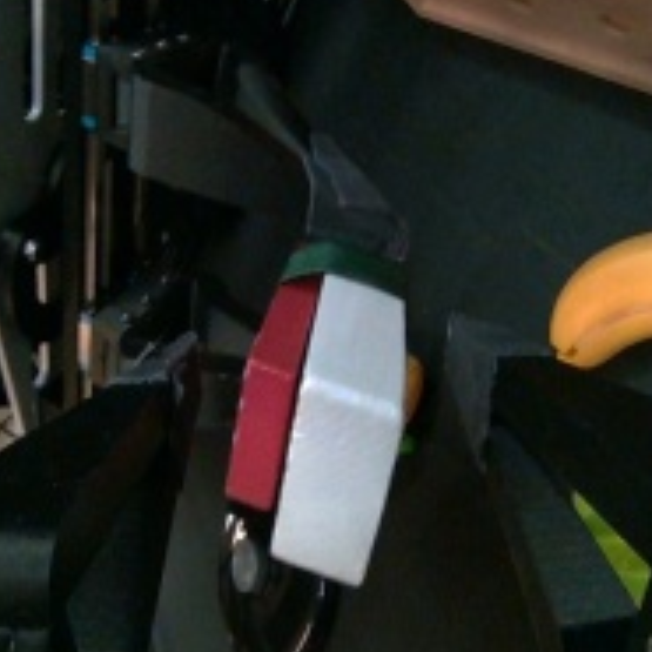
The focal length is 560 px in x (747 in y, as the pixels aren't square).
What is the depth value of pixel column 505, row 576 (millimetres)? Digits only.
284
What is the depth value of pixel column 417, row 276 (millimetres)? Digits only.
357
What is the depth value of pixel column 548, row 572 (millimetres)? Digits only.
110
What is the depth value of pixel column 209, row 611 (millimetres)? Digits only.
452
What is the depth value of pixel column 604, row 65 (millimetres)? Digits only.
276
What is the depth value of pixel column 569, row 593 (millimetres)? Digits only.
108
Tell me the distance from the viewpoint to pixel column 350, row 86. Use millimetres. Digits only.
435
